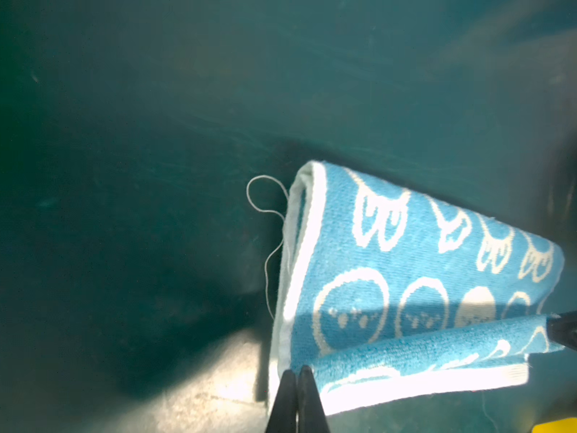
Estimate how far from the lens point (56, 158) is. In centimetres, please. 9.1cm
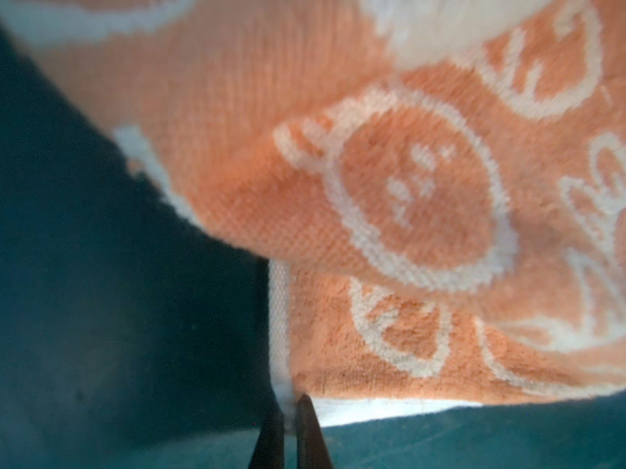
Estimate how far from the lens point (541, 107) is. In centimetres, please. 8.7cm
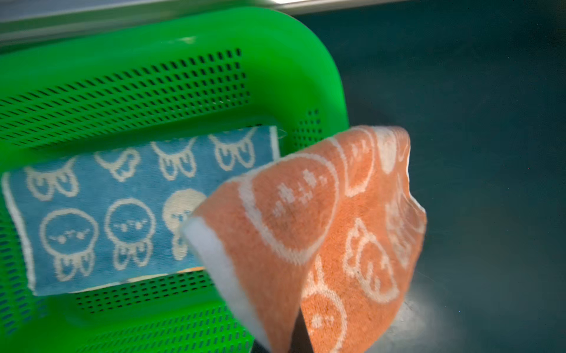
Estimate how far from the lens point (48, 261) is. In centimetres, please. 19.9cm
